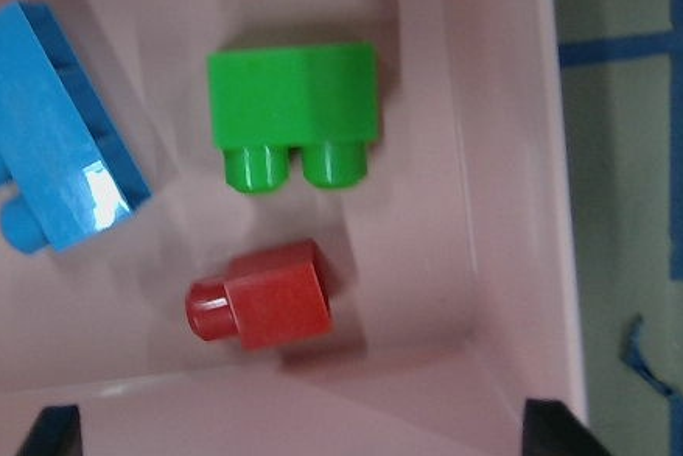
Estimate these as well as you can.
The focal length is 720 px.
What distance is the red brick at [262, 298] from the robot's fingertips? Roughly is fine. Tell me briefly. Distance from the claw tips to the red brick at [262, 298] is estimated at 13 centimeters.
